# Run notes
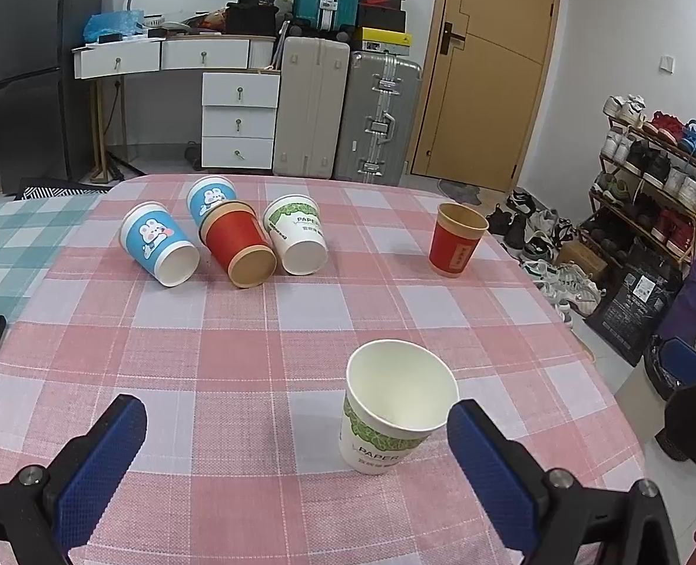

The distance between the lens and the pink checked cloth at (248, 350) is thirteen inches.
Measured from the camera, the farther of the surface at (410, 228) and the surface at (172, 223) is the surface at (410, 228).
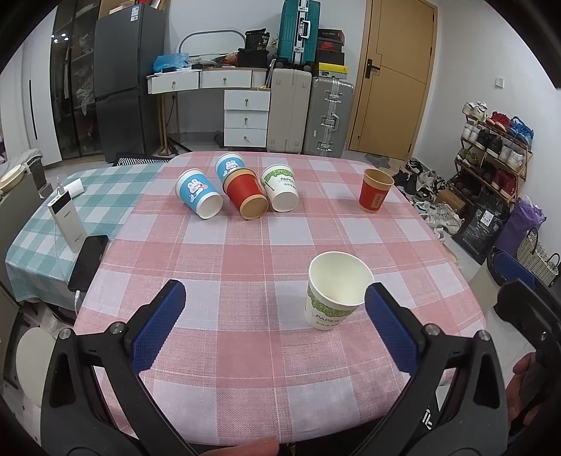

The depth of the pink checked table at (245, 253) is thirteen inches.
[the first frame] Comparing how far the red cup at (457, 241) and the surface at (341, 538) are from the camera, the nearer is the surface at (341, 538).
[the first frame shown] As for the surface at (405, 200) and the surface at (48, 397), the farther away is the surface at (405, 200).
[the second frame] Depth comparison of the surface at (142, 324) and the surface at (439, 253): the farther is the surface at (439, 253).
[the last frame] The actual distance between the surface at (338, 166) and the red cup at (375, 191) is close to ten inches.
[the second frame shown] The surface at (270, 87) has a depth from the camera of fifty-six inches.
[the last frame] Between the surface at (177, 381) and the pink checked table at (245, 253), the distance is nine inches.
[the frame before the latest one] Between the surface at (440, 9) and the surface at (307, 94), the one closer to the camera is the surface at (307, 94).
